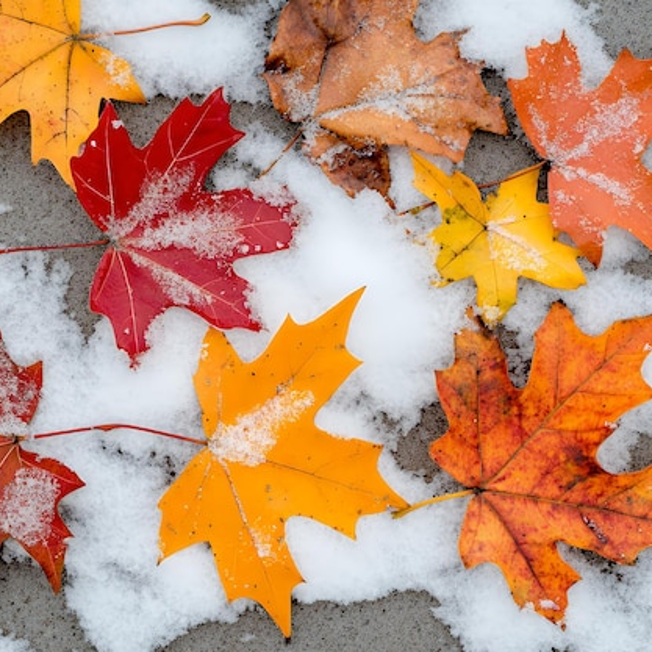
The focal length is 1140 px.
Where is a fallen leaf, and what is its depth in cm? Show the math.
Pixel: (272, 460)
Edges: (235, 598), (351, 294)
Size in pixels = sqrt((351 - 235)**2 + (598 - 294)**2) = 325 px
Actual size ~ 11.2 cm
Depth = focal length * actual size / size in pixels = 1140 * 11.2 / 325 = 39.3 cm
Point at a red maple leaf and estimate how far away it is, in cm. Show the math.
Pixel: (172, 221)
Edges: (160, 127), (182, 305)
Size in pixels = sqrt((182 - 160)**2 + (305 - 127)**2) = 179 px
Actual size ~ 6.2 cm
Depth = focal length * actual size / size in pixels = 1140 * 6.2 / 179 = 39.5 cm
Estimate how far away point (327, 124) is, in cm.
40.3
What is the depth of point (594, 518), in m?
0.393
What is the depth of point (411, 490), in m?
0.415
